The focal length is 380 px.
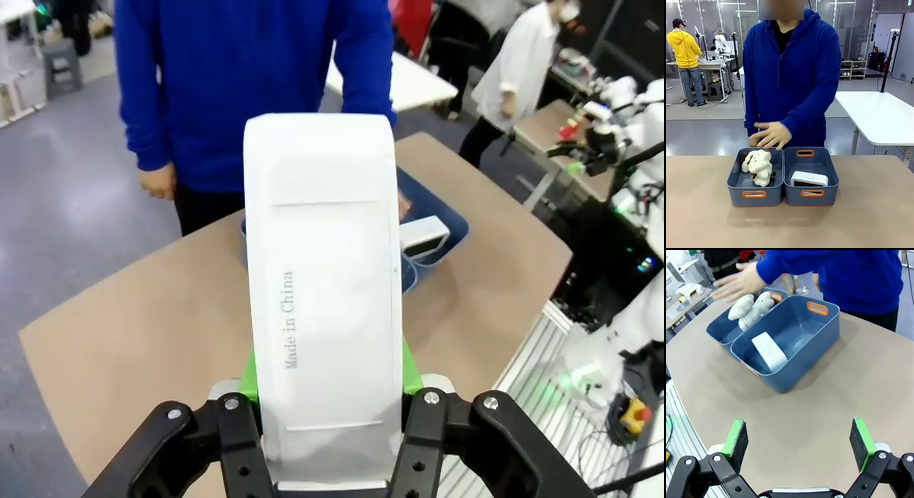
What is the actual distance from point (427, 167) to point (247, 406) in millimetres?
1000

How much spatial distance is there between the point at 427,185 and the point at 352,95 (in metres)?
0.405

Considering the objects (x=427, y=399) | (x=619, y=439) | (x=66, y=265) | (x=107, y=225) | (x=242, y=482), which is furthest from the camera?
(x=107, y=225)

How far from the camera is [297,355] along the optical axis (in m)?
0.109

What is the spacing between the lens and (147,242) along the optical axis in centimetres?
169.9

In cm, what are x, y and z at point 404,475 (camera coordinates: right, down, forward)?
(1.7, 5.3, 7.8)

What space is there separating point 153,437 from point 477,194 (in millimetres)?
1035

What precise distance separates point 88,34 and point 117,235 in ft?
8.821

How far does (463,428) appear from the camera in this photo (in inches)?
3.89

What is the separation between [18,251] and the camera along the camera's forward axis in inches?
56.85

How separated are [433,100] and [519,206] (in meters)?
0.600

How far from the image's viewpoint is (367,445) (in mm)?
113

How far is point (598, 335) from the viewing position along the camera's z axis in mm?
779

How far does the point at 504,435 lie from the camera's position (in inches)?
3.42

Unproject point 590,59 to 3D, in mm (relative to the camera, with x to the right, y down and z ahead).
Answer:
(2737, -2059, 2904)

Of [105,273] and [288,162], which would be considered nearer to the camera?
[288,162]

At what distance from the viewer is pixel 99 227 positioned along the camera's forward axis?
1674mm

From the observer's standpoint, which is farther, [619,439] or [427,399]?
[619,439]

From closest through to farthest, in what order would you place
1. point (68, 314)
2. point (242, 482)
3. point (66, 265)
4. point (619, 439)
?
point (242, 482), point (68, 314), point (619, 439), point (66, 265)

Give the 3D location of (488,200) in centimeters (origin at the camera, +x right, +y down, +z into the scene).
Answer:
(43.7, -15.1, 98.3)

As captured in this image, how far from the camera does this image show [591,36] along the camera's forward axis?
9.025ft

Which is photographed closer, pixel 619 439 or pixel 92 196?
pixel 619 439

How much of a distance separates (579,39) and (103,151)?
4.416 metres
